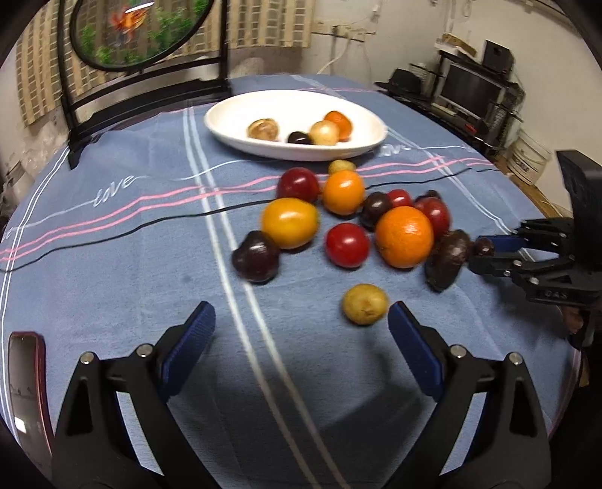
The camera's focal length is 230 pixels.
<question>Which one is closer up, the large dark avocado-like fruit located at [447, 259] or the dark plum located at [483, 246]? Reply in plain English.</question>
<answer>Between the large dark avocado-like fruit located at [447, 259] and the dark plum located at [483, 246], the one that comes first in depth is the large dark avocado-like fruit.</answer>
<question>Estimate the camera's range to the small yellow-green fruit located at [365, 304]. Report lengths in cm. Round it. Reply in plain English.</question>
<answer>The camera is separated from the small yellow-green fruit located at [365, 304] by 13 centimetres.</answer>
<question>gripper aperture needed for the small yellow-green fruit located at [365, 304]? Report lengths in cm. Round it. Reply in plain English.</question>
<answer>From the image, the width of the small yellow-green fruit located at [365, 304] is estimated at 3 centimetres.</answer>
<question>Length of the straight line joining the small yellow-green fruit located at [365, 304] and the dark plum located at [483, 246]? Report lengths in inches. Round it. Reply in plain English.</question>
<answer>In the real scene, the small yellow-green fruit located at [365, 304] and the dark plum located at [483, 246] are separated by 6 inches, point to point.</answer>
